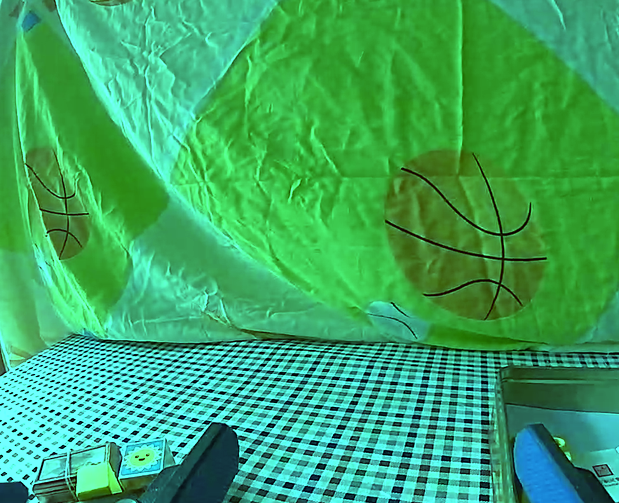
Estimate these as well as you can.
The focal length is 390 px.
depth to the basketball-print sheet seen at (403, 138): 34 centimetres
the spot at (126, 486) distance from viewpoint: 19 centimetres
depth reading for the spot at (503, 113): 31 centimetres
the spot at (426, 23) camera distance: 31 centimetres
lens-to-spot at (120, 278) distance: 46 centimetres
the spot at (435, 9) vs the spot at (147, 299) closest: the spot at (435, 9)
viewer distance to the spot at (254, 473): 23 centimetres
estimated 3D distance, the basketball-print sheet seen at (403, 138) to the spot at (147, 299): 34 centimetres
